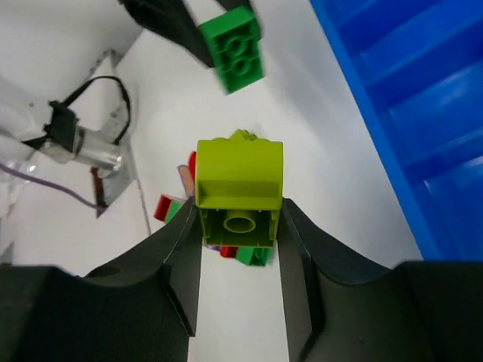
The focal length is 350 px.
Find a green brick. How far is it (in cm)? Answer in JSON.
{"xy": [232, 33], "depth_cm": 21.3}
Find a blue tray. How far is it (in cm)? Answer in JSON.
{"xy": [413, 13], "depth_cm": 35.9}
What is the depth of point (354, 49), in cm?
37.9
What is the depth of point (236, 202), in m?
0.125
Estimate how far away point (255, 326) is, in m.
0.379
